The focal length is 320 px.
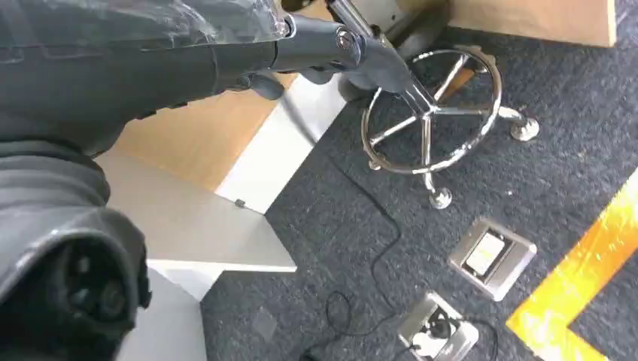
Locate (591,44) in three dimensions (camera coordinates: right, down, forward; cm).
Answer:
(52.5, -27.0, 62.6)

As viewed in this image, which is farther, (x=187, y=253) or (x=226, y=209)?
(x=226, y=209)

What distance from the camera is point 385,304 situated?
2.259 feet

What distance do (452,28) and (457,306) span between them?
72.2cm

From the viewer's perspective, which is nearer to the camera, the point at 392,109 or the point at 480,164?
the point at 480,164

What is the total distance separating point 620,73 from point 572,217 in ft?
0.93

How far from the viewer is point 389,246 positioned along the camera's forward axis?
739 mm

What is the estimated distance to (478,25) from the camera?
2.653 feet

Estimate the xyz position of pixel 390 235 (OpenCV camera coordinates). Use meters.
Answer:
(0.152, 0.124, 0.750)

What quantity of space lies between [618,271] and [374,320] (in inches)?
16.82

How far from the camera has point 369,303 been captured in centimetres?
71.3

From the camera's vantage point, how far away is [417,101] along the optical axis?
0.68m

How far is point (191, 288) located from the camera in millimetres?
1078

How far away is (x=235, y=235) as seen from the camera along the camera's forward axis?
2.700ft

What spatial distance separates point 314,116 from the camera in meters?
1.04

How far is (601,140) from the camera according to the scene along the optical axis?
21.66 inches

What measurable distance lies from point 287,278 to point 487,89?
702mm

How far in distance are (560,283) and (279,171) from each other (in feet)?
2.57

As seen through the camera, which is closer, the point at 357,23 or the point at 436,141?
the point at 357,23

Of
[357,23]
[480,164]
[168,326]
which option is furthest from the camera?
[168,326]

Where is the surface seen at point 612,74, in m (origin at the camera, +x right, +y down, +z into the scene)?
(0.525, -0.197, 0.581)

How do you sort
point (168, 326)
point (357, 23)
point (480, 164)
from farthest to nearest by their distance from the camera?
point (168, 326)
point (480, 164)
point (357, 23)

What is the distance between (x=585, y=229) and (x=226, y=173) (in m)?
0.85
